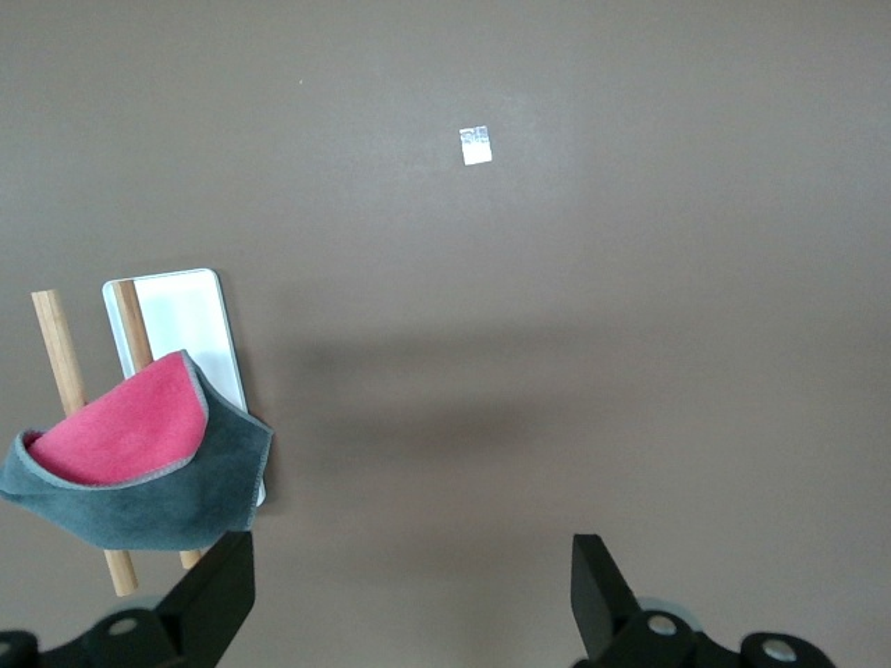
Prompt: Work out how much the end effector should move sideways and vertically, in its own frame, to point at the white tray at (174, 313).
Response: left by 0.249 m and up by 0.057 m

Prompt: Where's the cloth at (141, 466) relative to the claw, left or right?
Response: left

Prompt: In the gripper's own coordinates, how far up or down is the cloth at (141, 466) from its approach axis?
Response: down by 0.055 m

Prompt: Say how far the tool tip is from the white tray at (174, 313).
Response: 0.430 m

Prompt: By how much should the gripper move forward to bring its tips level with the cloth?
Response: 0.238 m

